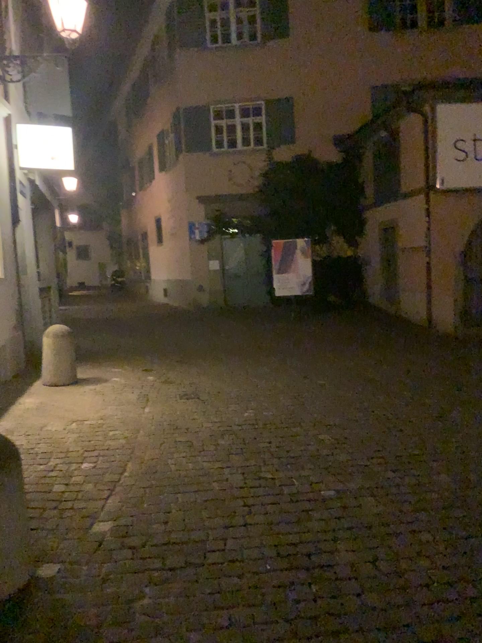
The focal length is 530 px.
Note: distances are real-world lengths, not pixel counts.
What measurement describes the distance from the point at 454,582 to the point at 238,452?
1.86 meters

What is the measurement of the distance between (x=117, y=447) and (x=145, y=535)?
1.37 metres

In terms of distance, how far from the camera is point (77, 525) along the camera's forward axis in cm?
292

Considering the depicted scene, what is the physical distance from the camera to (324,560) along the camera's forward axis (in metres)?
2.57

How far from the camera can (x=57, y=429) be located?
14.8 ft

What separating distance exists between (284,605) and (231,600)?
0.73 ft

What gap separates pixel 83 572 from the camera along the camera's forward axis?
8.13 ft

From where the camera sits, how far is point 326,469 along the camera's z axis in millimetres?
3682

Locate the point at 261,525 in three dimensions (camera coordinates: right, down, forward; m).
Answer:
(0.12, 1.15, 2.92)

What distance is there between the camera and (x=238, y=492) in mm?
3328

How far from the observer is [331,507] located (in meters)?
3.12

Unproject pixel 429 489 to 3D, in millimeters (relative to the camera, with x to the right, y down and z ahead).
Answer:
(1194, 1105, 3367)

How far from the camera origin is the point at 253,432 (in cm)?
443

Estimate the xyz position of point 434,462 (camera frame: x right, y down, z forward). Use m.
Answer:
(1.38, 1.05, 3.80)

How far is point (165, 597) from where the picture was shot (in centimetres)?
229
